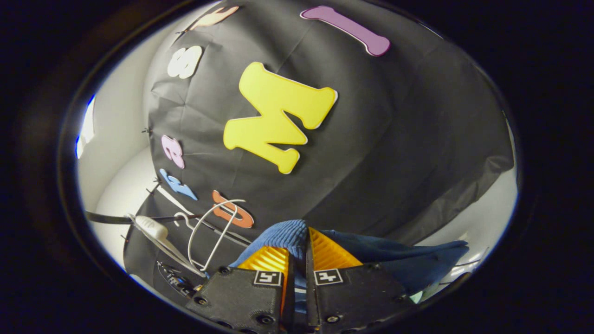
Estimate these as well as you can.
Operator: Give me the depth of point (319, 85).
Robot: Close to 34.5 cm.
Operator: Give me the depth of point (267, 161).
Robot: Close to 51.2 cm.
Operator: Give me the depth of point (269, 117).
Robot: Close to 41.8 cm.
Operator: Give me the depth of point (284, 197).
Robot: Close to 59.4 cm.
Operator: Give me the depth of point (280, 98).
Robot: Close to 37.9 cm.
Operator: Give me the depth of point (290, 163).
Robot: Close to 50.0 cm.
